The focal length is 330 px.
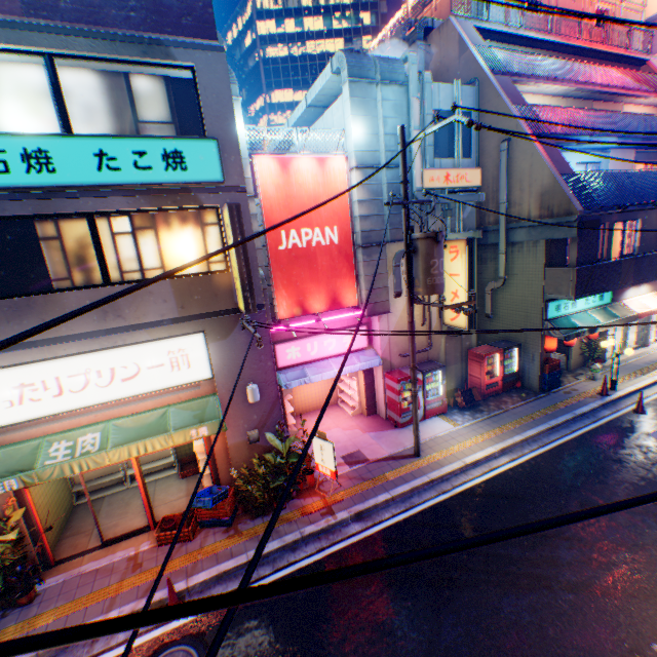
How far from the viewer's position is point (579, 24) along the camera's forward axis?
724 inches

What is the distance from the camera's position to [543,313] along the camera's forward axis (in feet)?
44.7

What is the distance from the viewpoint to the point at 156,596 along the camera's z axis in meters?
7.29

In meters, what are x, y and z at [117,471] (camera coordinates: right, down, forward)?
(-7.18, 4.87, 11.18)

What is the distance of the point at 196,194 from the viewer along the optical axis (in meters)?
7.83

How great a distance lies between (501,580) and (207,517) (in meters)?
7.29

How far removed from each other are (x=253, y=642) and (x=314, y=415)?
852 centimetres

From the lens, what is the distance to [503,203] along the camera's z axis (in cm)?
1399

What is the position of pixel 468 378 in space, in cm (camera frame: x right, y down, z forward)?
(636, 226, 1490)

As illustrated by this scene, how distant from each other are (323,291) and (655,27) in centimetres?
881

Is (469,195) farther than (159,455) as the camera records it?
Yes

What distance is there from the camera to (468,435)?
1188cm

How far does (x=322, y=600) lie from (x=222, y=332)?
21.4ft

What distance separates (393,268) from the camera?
1234cm

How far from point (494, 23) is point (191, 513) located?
2444 cm

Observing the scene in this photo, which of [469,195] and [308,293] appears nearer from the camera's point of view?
[308,293]

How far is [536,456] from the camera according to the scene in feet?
35.2

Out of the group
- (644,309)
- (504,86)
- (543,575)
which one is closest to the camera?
(543,575)

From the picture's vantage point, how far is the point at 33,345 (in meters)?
7.10

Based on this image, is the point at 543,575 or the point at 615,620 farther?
the point at 543,575

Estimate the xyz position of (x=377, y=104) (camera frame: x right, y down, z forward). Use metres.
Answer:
(1.61, -7.40, 10.84)

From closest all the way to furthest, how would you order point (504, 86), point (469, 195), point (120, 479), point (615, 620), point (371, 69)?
point (615, 620) < point (371, 69) < point (120, 479) < point (469, 195) < point (504, 86)

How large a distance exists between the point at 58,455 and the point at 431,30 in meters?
22.7
